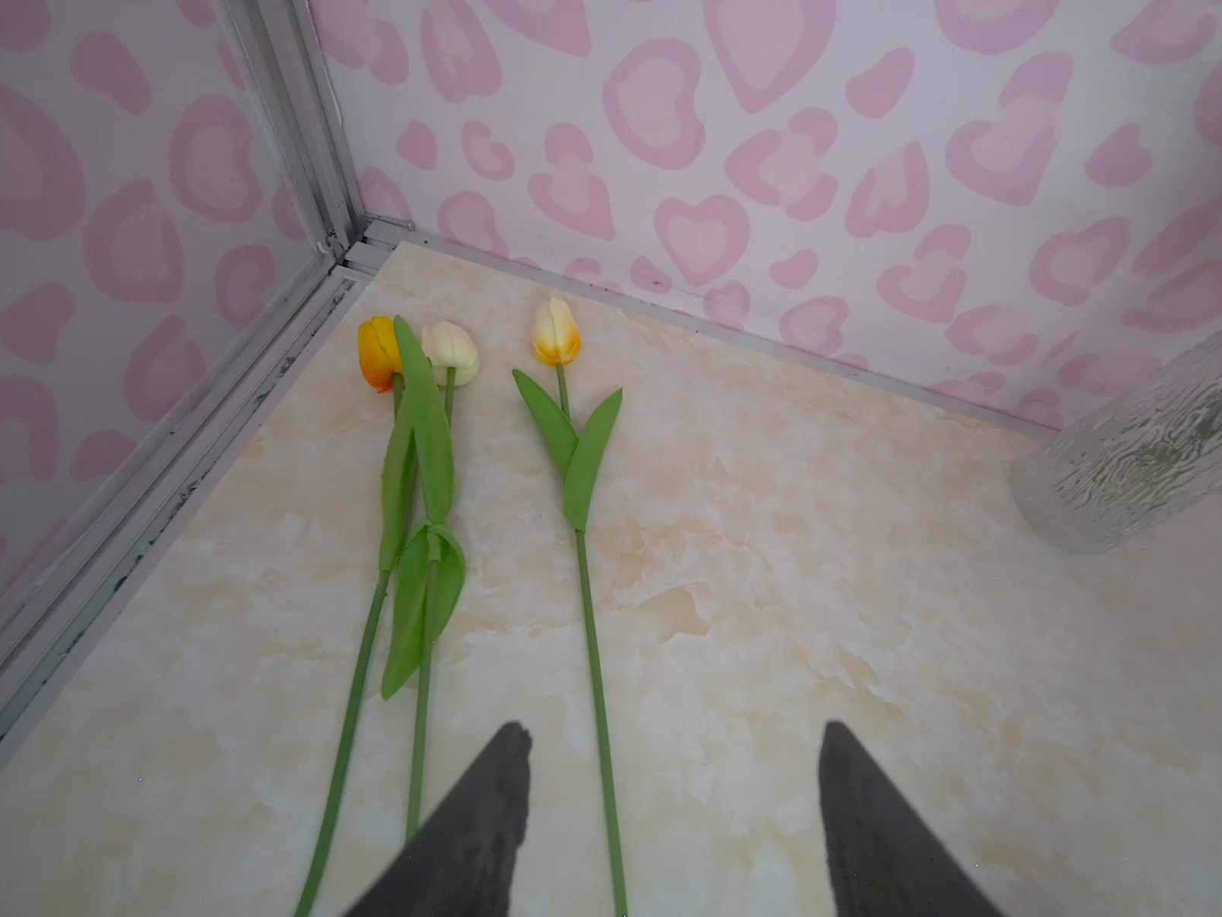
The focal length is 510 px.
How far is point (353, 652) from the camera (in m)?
0.257
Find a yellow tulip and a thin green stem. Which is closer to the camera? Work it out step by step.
Yellow tulip: pixel (559, 341), depth ≈ 35.0 cm
Thin green stem: pixel (376, 609), depth ≈ 26.1 cm
Depths: 26.1 < 35.0
Closer: thin green stem
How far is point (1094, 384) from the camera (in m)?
0.441
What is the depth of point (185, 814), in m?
0.214
